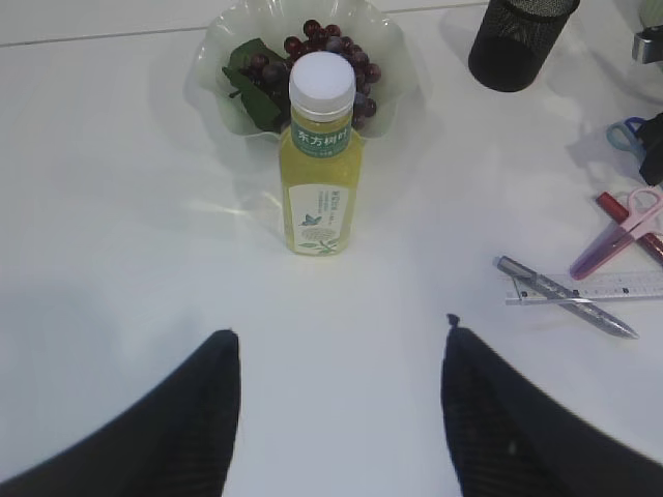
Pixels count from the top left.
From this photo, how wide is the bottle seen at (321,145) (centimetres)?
about 5.8 cm
